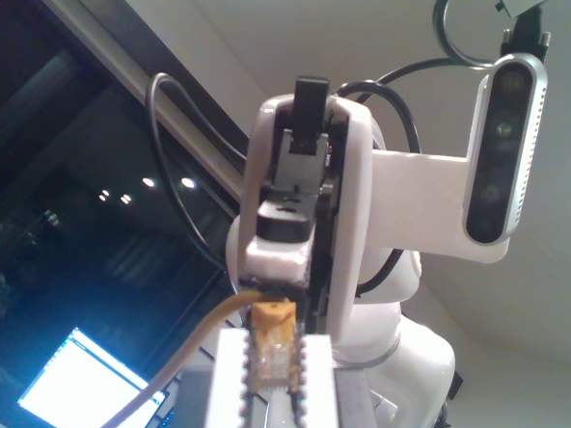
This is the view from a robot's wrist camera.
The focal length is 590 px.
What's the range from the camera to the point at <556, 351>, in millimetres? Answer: 3464mm.
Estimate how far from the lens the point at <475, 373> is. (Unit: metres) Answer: 3.794m.
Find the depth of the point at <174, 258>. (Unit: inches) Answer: 137.5in.
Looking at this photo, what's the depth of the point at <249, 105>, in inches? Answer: 125.4in.
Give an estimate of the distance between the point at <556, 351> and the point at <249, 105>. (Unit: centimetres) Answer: 227.3cm.
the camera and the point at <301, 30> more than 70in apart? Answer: Yes.
